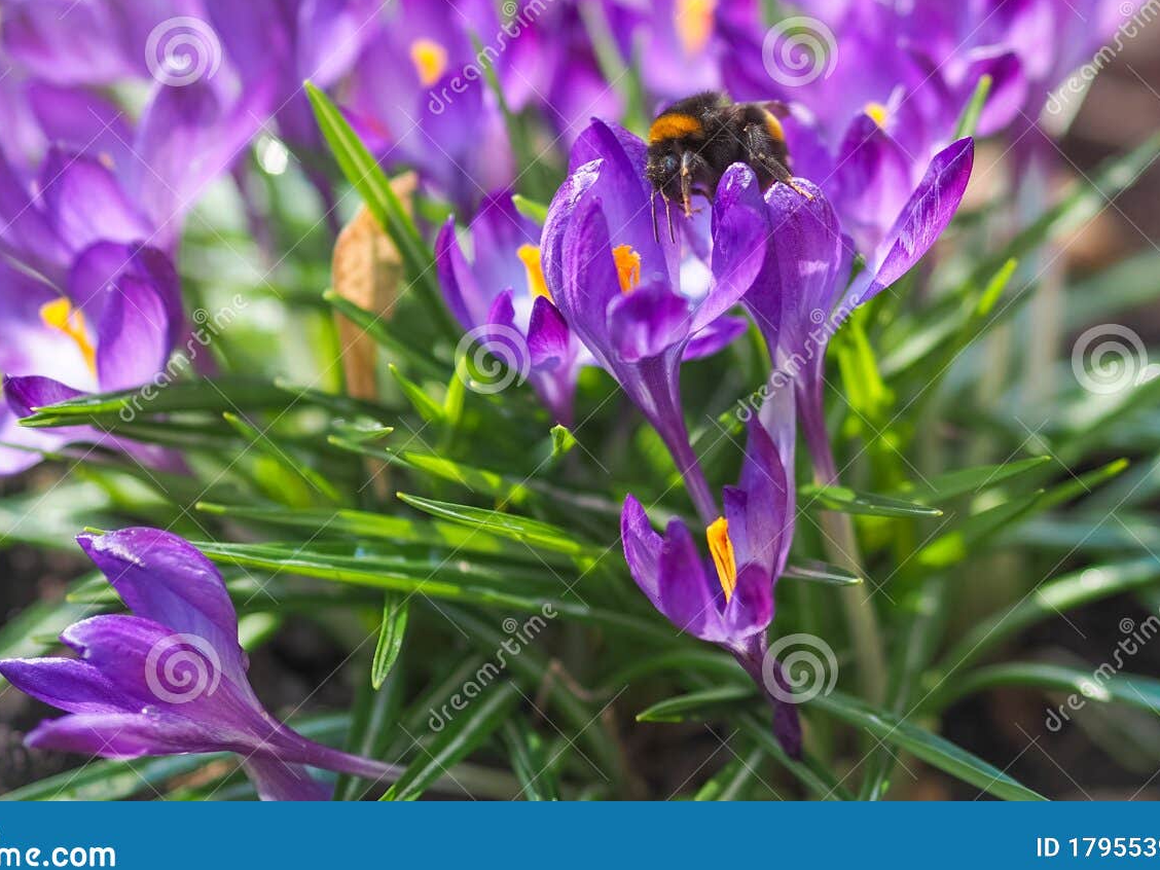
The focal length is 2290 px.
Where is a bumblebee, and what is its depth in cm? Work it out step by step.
Position in the image: (713, 148)
Opposite edges: (647, 170), (783, 125)
Apparent size = √((783 − 647)² + (170 − 125)²) = 143 px
Physical size ≈ 2.1 cm
Depth = focal length × physical size / apparent size = 2290 × 2.1 / 143 = 33.6 cm
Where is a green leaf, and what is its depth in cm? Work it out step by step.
Position in the image: (926, 748)
Opposite edges: (819, 696), (1044, 800)
Apparent size = √((1044 − 819)² + (800 − 696)²) = 248 px
Physical size ≈ 3.9 cm
Depth = focal length × physical size / apparent size = 2290 × 3.9 / 248 = 36.0 cm
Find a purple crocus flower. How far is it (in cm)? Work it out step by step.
Position in the image: (647, 279)
Opposite edges: (611, 127), (707, 518)
Apparent size = √((707 − 611)² + (518 − 127)²) = 403 px
Physical size ≈ 5.7 cm
Depth = focal length × physical size / apparent size = 2290 × 5.7 / 403 = 32.4 cm
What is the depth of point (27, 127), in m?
0.412
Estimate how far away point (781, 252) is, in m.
0.327
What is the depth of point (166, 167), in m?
0.378
